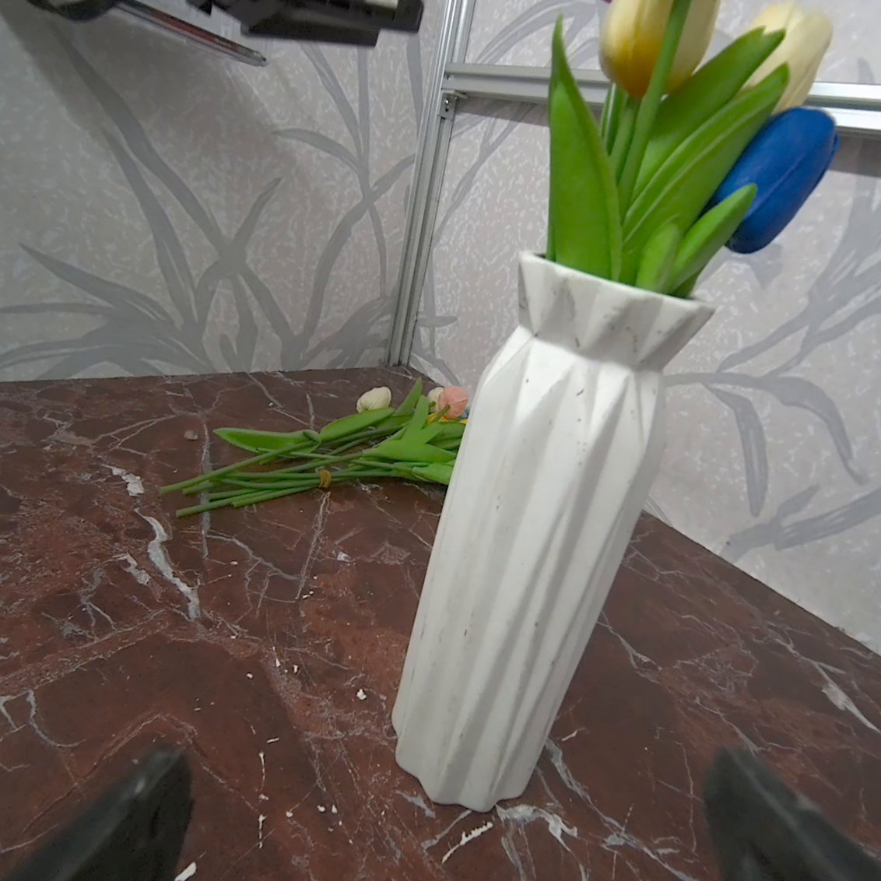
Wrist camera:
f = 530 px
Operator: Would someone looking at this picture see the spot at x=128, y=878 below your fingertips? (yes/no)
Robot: Yes.
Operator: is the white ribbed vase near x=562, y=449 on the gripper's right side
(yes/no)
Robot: Yes
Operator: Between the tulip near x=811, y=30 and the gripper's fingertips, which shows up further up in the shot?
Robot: The tulip near x=811, y=30 is further up in the shot.
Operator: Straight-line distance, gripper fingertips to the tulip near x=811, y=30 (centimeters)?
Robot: 23.2 centimeters in a straight line.
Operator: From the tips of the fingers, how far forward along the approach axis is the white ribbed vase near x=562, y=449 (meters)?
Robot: I'd say 0.107 meters.
